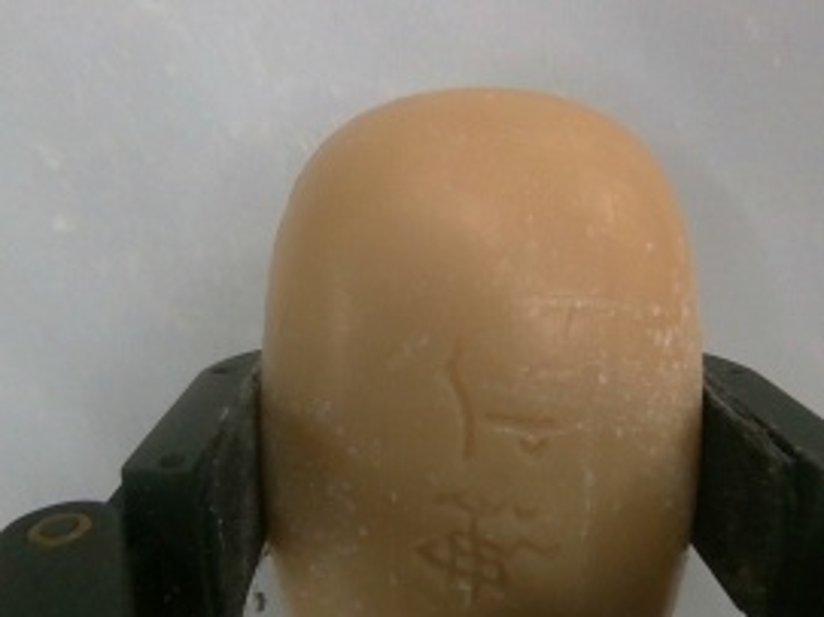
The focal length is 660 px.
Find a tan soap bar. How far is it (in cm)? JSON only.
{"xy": [484, 341], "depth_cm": 7.4}
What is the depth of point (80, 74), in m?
0.111
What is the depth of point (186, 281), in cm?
11.5
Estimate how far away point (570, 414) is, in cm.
7.6
